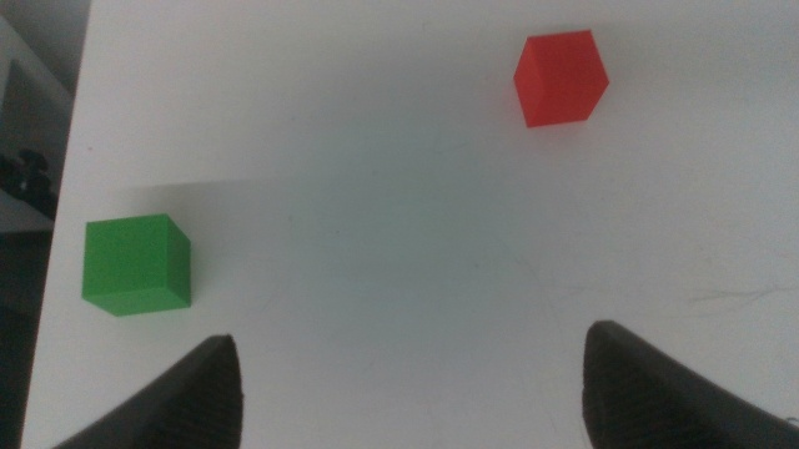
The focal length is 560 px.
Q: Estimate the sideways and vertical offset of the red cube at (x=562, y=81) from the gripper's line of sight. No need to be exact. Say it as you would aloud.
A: one hundred sixteen millimetres to the right, then fifteen millimetres up
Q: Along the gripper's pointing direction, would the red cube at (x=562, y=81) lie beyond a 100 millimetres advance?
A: yes
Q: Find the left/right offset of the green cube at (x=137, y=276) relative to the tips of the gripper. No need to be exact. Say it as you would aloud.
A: one hundred sixty-two millimetres to the left
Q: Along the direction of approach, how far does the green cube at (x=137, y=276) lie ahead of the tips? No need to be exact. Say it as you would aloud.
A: two hundred ten millimetres
